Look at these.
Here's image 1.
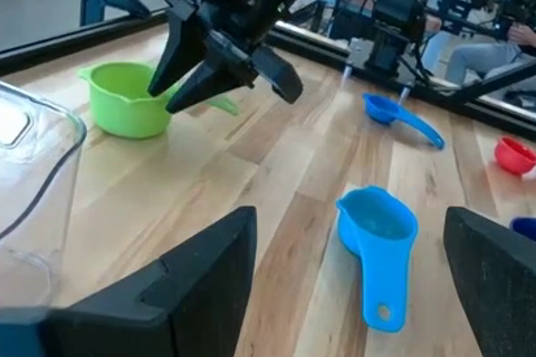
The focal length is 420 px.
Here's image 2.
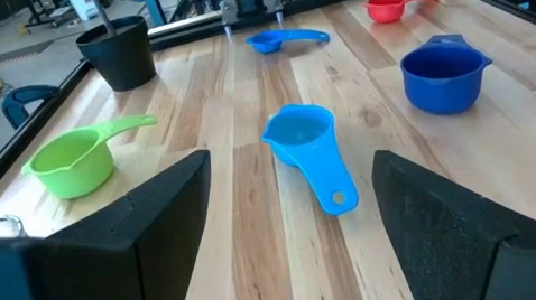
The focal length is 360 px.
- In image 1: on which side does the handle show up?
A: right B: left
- A: right
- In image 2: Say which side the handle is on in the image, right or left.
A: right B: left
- B: left
